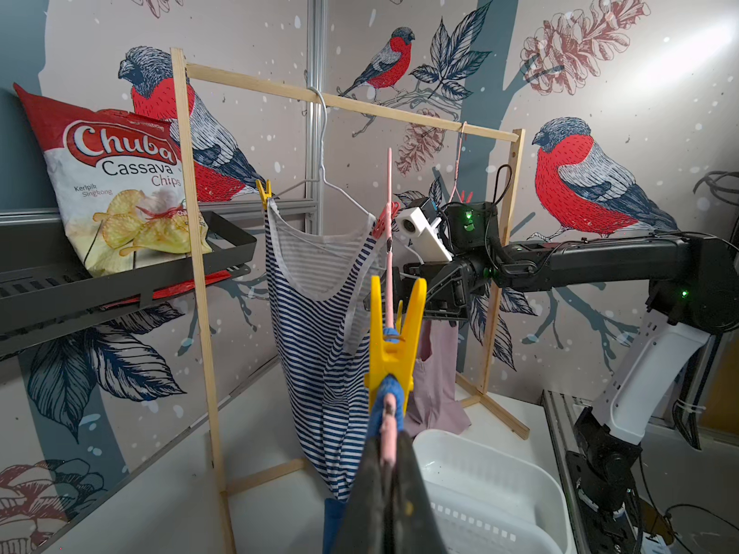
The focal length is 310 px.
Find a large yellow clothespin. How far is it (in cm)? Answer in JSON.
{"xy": [392, 356], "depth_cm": 11.1}
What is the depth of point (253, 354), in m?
0.87
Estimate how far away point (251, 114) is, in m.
0.71
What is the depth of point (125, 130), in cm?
43.6
